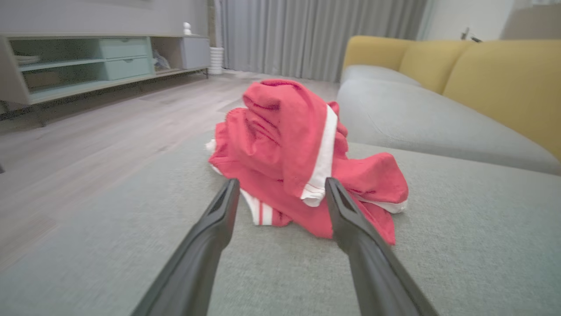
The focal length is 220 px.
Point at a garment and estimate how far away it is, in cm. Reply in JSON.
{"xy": [269, 159], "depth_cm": 21.3}
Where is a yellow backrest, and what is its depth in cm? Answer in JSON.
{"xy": [505, 76], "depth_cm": 88.8}
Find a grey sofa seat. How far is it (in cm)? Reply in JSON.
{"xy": [396, 115], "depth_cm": 69.1}
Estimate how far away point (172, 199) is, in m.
0.252
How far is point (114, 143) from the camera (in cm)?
115.4
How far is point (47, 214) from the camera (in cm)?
70.3
